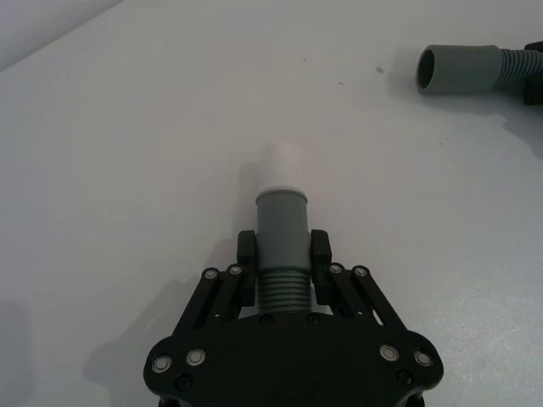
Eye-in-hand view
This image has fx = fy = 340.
What's the camera's distance to the sleeve at 283,165 (inches)? Leave out the unit.
7

For this image, is the point at 404,359 less than 2 inches away from the camera?
no

Need depth of the point at 315,105 from the camera. Give it in inches. Leave out the unit.
8

Let me know the depth of the point at 226,309. Give it in inches. Leave out the unit.
5

Which has the larger depth value, the point at 357,31 or the point at 465,294?
point at 357,31

